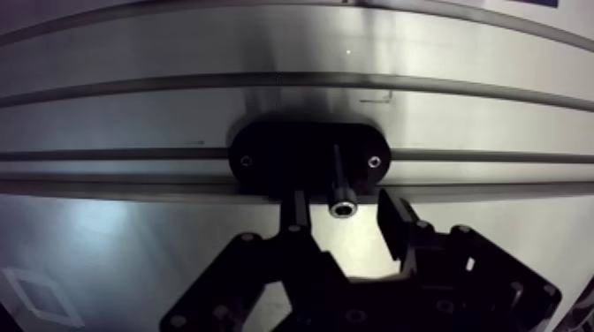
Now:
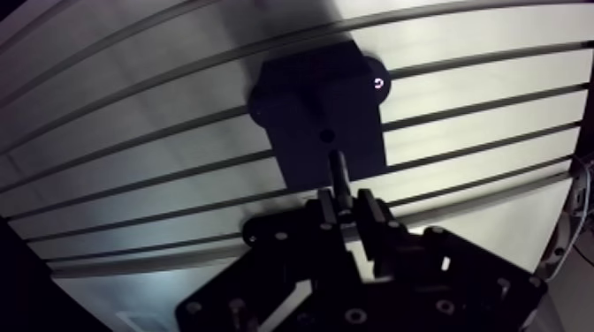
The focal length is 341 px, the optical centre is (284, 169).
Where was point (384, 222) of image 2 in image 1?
on the gripper
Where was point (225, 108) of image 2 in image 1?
out of view
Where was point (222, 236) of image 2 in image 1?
[198, 150]
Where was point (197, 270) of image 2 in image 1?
[136, 209]
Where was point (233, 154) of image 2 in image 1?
out of view
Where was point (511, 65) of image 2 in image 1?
out of view
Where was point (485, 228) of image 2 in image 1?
[556, 231]
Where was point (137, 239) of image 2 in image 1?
[59, 132]
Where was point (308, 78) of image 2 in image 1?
out of view
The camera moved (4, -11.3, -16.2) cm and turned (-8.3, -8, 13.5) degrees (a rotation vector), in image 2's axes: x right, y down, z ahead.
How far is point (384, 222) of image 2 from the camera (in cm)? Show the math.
In image 1: it moves with the camera, so can't triangulate
Depth by eye ≈ 14.2 cm
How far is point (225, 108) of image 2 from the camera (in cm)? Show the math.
In image 1: out of view, so can't triangulate
Depth by eye ≈ 28.2 cm
